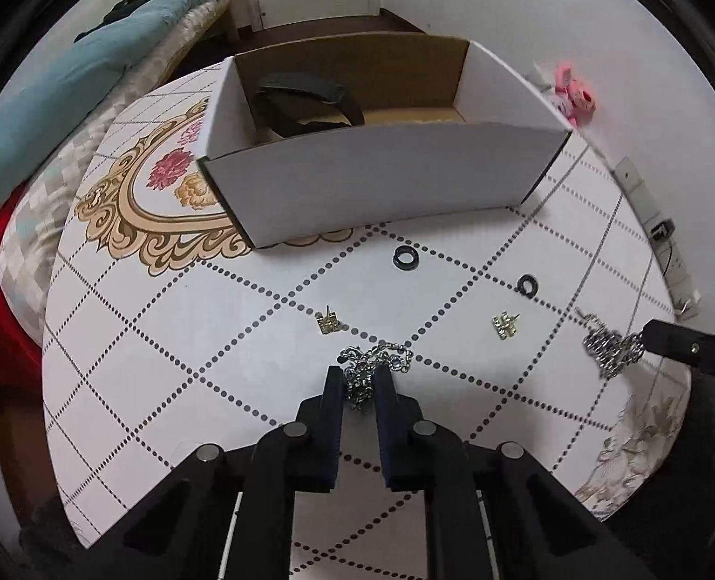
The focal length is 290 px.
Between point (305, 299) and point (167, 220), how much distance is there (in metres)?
0.12

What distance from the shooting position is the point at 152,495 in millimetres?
43

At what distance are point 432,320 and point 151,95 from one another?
1.440 ft

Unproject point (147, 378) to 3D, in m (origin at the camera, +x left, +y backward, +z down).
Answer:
(0.119, -0.124, 0.049)

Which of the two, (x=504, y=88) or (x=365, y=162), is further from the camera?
(x=504, y=88)

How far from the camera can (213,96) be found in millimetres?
104

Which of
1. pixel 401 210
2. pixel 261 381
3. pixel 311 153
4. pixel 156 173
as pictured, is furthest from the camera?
pixel 156 173

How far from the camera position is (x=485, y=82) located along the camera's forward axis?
0.489 ft

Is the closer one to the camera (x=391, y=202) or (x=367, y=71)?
(x=391, y=202)

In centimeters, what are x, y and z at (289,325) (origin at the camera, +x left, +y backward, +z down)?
(3.4, -13.7, 1.7)

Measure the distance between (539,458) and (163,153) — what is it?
1.155 ft

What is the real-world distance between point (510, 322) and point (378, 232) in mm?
88

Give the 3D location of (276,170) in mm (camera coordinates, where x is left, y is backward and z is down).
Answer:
(32, -103, -47)

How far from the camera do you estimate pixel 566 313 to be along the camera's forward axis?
0.14m

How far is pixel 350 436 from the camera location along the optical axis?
0.12m

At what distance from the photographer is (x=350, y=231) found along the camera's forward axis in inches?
6.12

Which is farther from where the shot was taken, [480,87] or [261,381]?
[480,87]

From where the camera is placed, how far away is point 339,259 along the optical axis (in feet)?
0.49

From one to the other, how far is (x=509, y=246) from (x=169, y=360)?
0.21 meters

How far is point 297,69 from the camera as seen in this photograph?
0.15 m

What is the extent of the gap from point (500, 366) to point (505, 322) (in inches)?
0.94

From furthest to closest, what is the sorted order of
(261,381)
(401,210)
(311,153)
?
(401,210)
(261,381)
(311,153)

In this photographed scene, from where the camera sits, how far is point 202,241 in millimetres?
154
